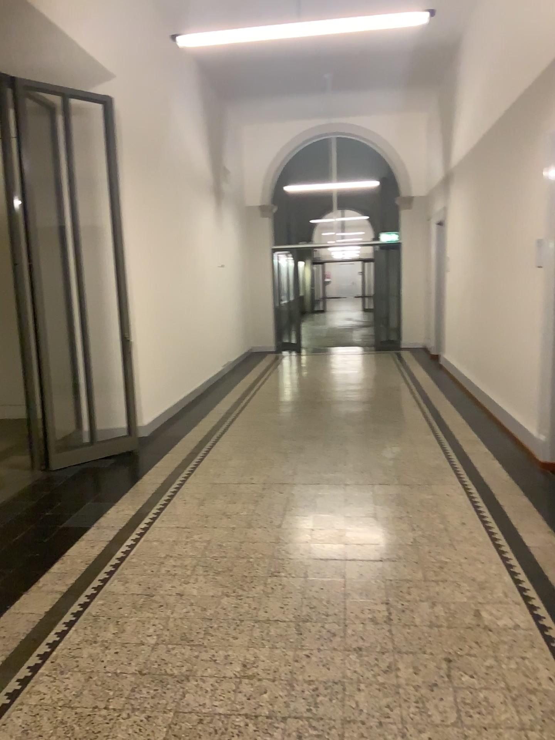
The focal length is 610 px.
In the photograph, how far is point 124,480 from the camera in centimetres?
471

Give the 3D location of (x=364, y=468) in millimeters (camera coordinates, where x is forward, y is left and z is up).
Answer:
(4777, -685, -829)

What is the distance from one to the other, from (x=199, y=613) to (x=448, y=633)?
3.61 ft

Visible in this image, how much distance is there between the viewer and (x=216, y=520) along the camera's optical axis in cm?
387

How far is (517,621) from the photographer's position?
2.66m

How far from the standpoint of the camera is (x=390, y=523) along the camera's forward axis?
12.3ft

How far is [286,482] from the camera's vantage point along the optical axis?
4520 mm

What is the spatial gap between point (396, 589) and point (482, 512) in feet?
3.78

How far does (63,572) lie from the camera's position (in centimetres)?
324

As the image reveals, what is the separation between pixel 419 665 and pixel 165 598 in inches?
48.5

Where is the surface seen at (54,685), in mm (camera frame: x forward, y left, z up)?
(2359, 851, -1243)

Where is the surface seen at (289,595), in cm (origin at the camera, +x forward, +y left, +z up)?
(293, -6, -112)

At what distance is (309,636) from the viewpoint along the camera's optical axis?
2598mm

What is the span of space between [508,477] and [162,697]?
119 inches

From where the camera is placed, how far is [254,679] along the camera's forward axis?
7.68ft

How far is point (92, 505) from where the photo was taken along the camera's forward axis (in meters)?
4.19
